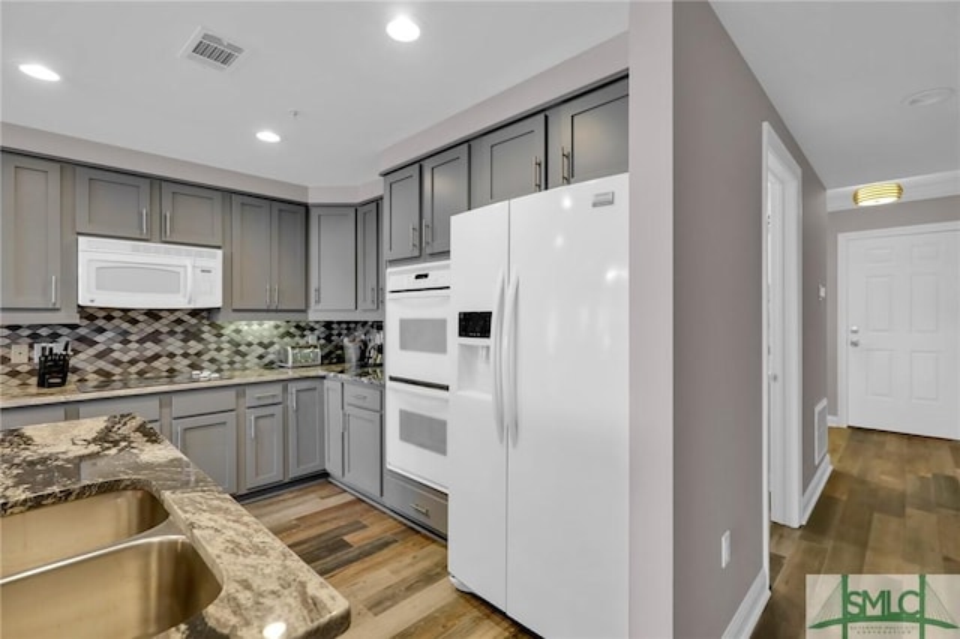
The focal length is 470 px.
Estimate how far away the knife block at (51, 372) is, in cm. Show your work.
Edge pixels: (54, 352), (54, 387)
Actual span ~ 20.9 cm
Apparent span = 387 - 352 = 35 px
Depth = focal length * actual span / apparent span = 470 * 20.9 / 35 = 280.7 cm
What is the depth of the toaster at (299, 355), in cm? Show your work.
Edge pixels: (278, 358), (321, 355)
Actual span ~ 37.4 cm
Apparent span = sqrt((321 - 278)**2 + (358 - 355)**2) = 43 px
Depth = focal length * actual span / apparent span = 470 * 37.4 / 43 = 408.8 cm
